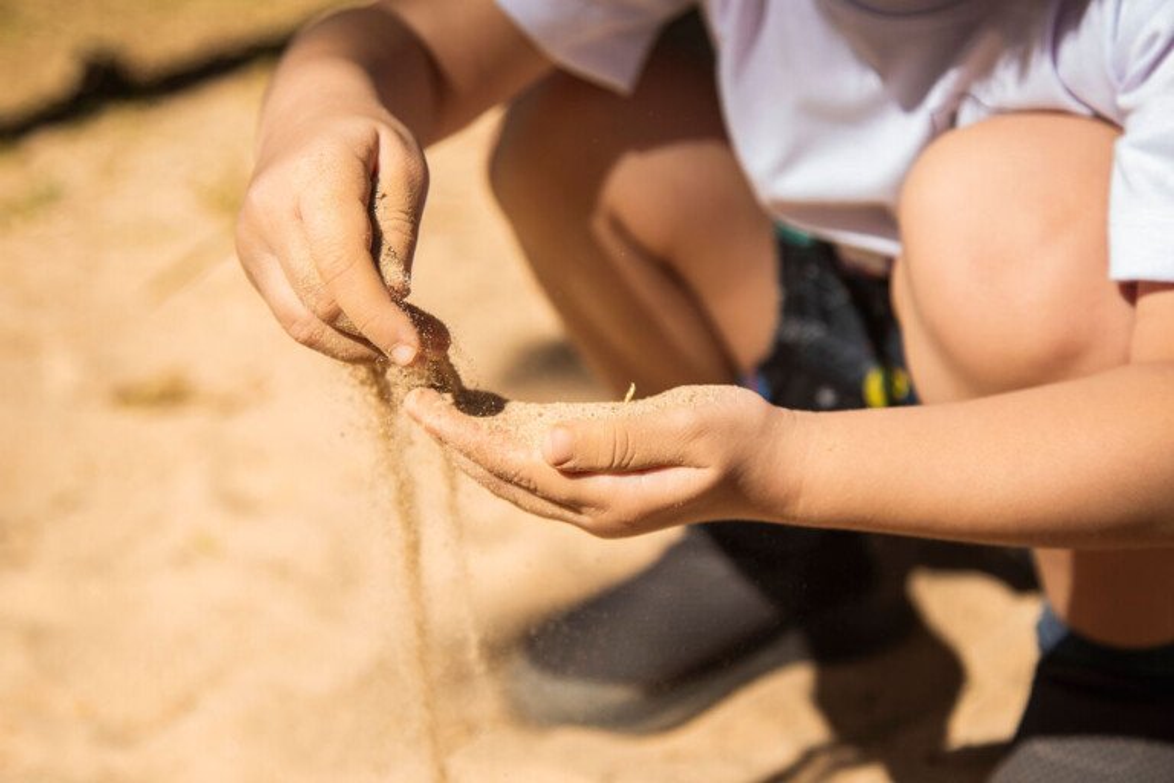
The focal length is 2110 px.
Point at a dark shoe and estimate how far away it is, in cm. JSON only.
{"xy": [696, 636], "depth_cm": 82.8}
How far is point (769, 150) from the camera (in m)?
0.766
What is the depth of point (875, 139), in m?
0.744
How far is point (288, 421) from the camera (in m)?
0.960
